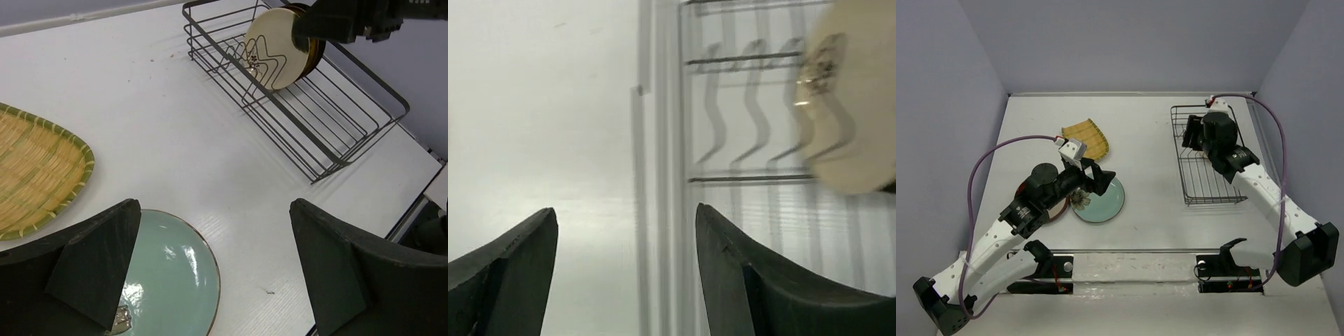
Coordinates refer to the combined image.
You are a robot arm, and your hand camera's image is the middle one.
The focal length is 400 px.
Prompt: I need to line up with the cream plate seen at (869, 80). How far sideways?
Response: right 15.5 cm

